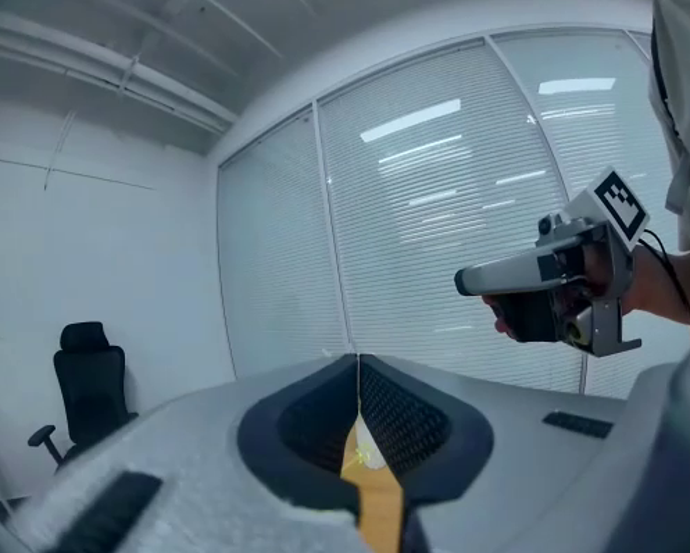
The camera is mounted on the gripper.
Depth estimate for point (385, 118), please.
~906 millimetres

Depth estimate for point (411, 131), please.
~851 millimetres

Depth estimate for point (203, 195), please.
~1707 millimetres

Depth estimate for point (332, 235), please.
~1064 millimetres

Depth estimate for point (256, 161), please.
~1372 millimetres

